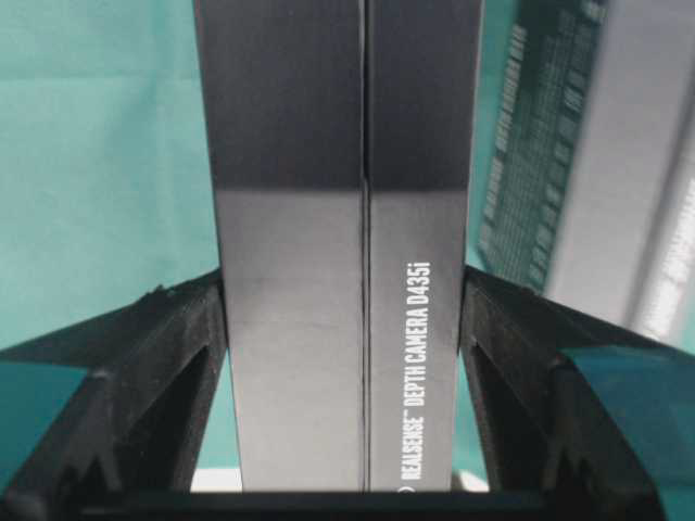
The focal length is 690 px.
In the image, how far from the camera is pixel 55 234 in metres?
0.324

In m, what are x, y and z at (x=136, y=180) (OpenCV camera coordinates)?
(-0.090, -0.034, 0.312)

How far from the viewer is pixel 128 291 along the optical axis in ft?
1.117

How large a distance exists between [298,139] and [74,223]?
0.217 m

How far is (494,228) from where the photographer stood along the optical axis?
1.020ft

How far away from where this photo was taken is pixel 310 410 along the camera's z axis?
161 mm

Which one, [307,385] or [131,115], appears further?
[131,115]

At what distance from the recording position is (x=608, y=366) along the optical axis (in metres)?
0.100

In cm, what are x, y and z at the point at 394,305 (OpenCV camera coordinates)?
(1.3, 1.1, 15.2)

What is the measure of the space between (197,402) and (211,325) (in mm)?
16

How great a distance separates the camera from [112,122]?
0.978 ft

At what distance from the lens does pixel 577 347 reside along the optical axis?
4.25 inches

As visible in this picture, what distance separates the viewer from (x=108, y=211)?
319 millimetres

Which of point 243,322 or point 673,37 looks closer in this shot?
point 243,322

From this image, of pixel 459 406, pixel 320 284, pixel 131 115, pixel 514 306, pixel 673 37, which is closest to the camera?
pixel 514 306

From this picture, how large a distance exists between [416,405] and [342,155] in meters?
0.063

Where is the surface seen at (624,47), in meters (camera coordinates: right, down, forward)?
(0.087, -0.063, 0.207)

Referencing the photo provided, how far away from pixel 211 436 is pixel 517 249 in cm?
20.8

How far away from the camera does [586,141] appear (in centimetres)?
22.2

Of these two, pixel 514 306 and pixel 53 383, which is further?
pixel 514 306

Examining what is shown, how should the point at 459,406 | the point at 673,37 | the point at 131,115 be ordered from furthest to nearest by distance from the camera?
1. the point at 459,406
2. the point at 131,115
3. the point at 673,37

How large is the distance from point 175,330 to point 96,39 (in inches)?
7.81

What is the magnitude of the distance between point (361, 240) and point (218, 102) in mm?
40
